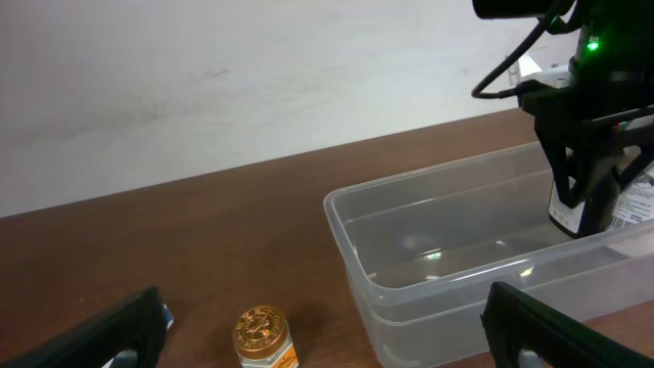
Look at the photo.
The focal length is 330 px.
Question: After a pan to centre the container located at [444, 229] that goes twice as far as needed, on which side of centre does the container located at [444, 229] end up, left or right?
a. left b. right
Answer: a. left

Question: Would at least one of these be false in the camera view: 'the jar is left of the gripper', 'the gripper is right of the jar'?
a. yes b. no
Answer: b. no

